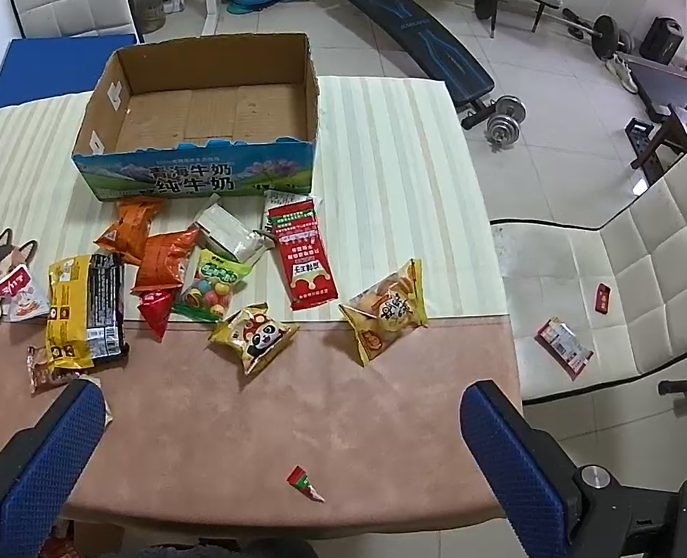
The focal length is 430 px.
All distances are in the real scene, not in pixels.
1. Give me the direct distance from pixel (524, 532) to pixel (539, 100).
87.2 in
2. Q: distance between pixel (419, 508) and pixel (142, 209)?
21.2 in
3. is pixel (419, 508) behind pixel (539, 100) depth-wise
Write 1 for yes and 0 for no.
0
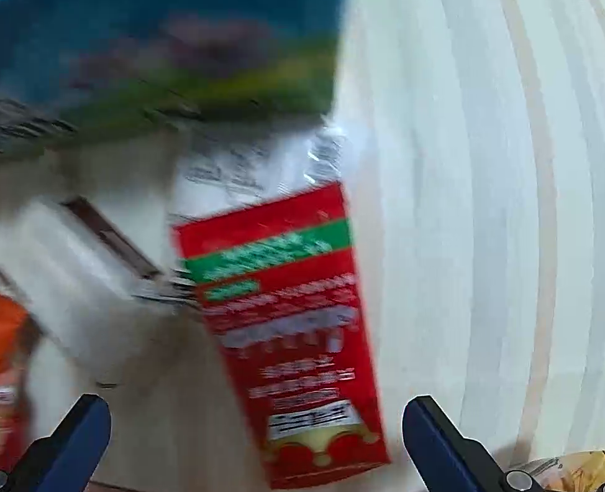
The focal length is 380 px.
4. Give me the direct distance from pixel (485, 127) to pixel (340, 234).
3.2 in
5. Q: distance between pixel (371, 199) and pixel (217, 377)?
3.7 in
